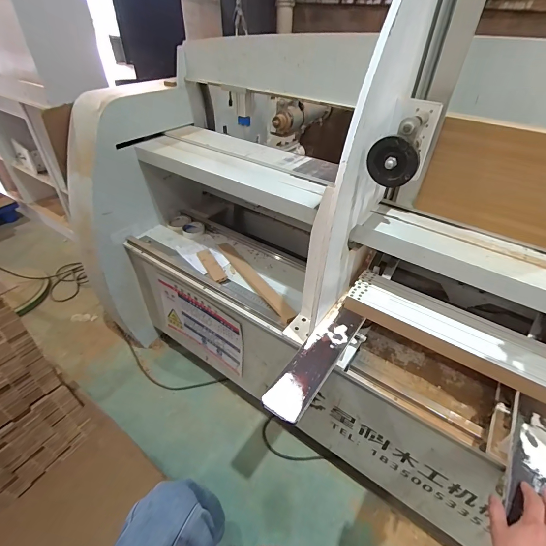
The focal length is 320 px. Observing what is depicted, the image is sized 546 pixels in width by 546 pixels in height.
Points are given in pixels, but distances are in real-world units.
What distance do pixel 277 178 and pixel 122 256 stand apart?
25.91 inches

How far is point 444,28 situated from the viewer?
0.54 metres

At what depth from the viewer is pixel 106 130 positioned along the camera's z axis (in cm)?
91.5

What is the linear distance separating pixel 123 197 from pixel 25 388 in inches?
24.32

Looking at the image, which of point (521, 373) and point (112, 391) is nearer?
point (521, 373)

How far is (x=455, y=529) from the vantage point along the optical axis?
0.81 meters

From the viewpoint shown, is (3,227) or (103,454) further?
(3,227)

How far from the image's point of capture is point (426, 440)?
72.1cm

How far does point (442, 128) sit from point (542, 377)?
0.50 meters

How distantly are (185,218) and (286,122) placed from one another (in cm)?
54.3

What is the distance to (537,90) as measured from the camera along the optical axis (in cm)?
60.8

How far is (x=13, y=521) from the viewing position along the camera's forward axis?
86.2cm

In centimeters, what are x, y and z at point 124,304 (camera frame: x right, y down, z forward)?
(-58.5, 12.5, 124.4)

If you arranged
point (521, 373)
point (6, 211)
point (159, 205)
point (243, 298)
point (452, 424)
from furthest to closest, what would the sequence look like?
point (6, 211) > point (159, 205) > point (243, 298) > point (452, 424) > point (521, 373)

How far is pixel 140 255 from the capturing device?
1087 mm

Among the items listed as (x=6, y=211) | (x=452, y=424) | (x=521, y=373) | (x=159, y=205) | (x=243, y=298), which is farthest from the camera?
(x=6, y=211)

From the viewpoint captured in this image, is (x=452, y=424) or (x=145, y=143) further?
(x=145, y=143)

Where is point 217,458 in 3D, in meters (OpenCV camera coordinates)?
(-0.194, 0.646, 1.101)

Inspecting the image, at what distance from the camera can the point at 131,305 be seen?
126.2 centimetres

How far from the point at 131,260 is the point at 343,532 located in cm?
111.9

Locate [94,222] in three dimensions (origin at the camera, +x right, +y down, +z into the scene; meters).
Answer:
(-0.574, -0.162, 1.019)

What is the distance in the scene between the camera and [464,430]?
641mm

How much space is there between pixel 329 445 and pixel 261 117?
124.6 cm
